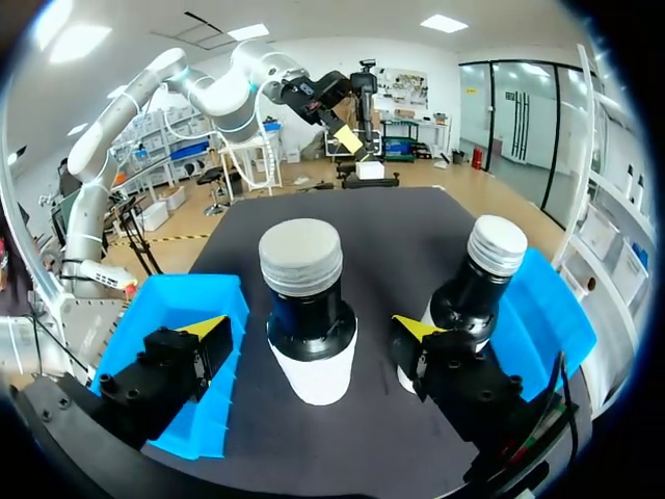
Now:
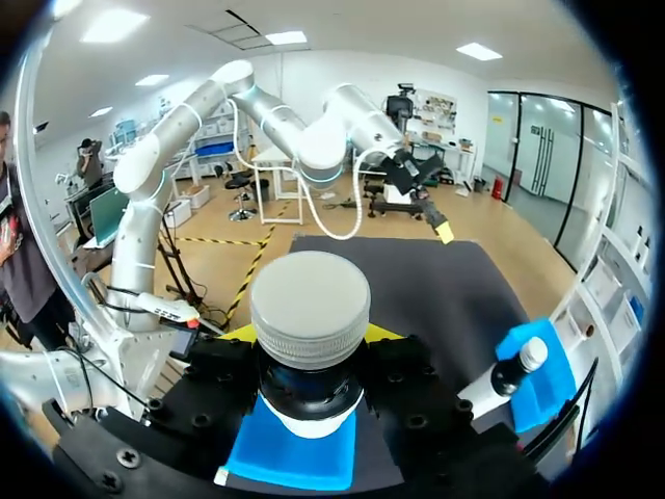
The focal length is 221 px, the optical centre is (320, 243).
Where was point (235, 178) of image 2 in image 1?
[207, 174]
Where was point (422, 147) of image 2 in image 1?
[394, 123]
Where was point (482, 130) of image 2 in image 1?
[456, 103]
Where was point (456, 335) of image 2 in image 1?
[406, 278]
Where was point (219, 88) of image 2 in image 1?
[153, 75]
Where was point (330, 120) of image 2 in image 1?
[234, 72]
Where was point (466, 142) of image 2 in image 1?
[440, 116]
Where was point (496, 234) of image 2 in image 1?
[478, 201]
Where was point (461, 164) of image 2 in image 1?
[438, 138]
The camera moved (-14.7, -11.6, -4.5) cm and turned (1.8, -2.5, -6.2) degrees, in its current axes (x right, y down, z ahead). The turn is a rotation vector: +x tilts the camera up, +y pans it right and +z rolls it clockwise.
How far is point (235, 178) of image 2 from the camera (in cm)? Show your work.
Match in image 1: (207, 174)
Lens distortion: too large to triangulate
Depth by eye: about 245.6 cm
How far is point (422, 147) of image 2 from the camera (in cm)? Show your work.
Match in image 1: (394, 123)
Lens distortion: too large to triangulate
Depth by eye: about 347.2 cm
